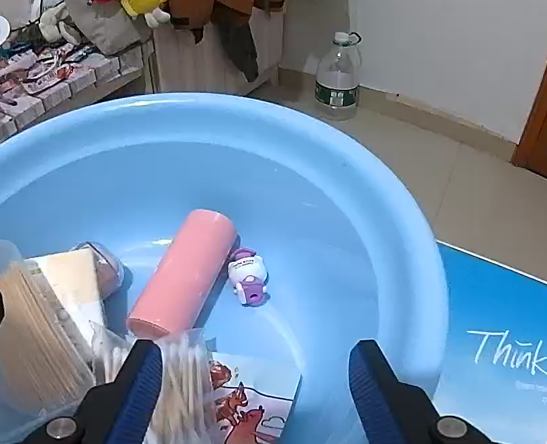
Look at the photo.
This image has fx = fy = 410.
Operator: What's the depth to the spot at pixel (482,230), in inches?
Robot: Roughly 43.4 in from the viewpoint.
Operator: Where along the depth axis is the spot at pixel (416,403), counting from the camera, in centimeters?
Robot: Estimated at 8.4 cm.
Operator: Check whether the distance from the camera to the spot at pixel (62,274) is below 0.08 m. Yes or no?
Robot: no
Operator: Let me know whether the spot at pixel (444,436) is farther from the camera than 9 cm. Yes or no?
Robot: no
